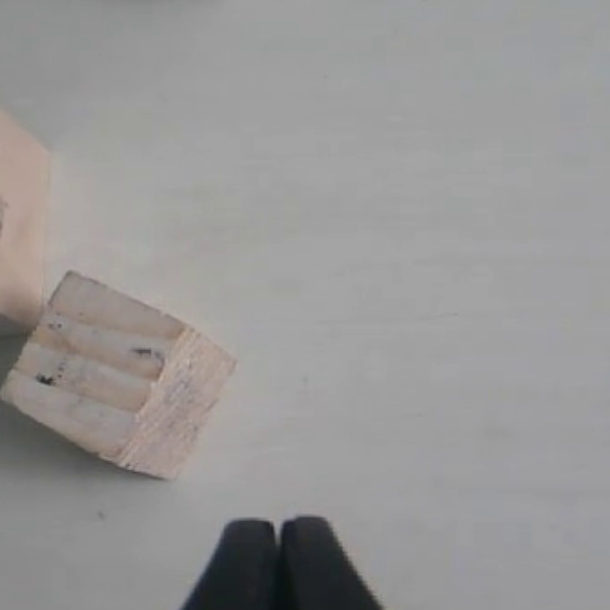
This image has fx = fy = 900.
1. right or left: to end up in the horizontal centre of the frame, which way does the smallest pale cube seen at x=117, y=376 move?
right
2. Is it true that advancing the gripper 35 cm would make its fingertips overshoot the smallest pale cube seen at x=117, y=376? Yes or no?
Yes
